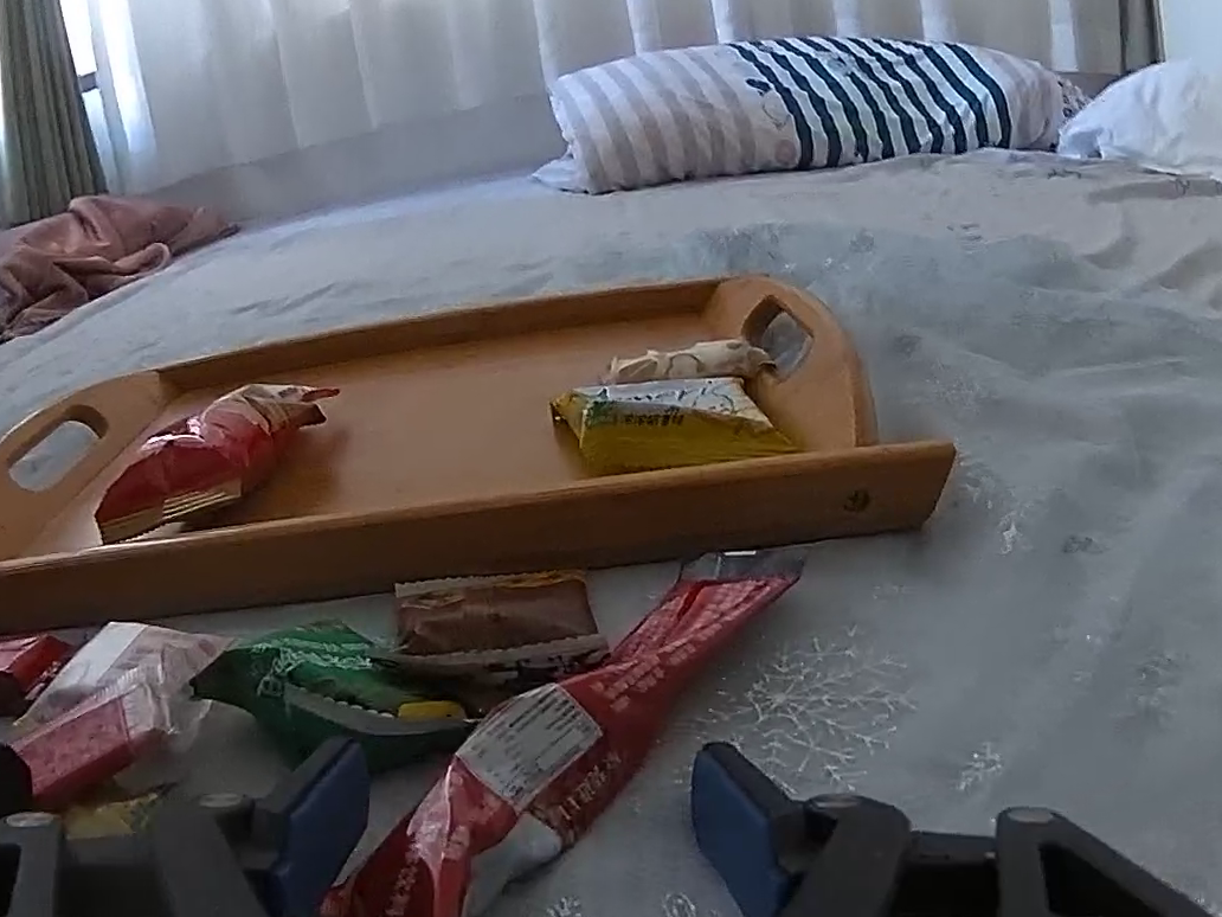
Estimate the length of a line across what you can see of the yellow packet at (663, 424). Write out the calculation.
True size ≈ 6.1 cm
Opposite edges: (573, 431), (767, 417)
Size in the image = √((767 - 573)² + (431 - 417)²) = 195 px
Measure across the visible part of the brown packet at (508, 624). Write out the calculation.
True size ≈ 4.8 cm
Opposite edges: (397, 630), (594, 621)
Size in the image = √((594 - 397)² + (630 - 621)²) = 197 px
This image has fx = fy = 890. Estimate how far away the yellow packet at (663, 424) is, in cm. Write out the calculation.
Distance from the camera = focal length × true size / size in the image = 890 × 6.1 / 195 = 27.8 cm
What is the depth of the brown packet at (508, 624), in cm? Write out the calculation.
Distance from the camera = focal length × true size / size in the image = 890 × 4.8 / 197 = 21.7 cm
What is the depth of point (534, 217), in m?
0.97
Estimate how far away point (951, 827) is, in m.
0.14
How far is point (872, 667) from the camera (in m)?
0.19
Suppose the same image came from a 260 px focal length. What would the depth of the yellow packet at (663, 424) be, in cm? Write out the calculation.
Distance from the camera = focal length × true size / size in the image = 260 × 6.1 / 195 = 8.1 cm
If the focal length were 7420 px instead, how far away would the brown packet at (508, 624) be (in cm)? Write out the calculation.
Distance from the camera = focal length × true size / size in the image = 7420 × 4.8 / 197 = 180.8 cm
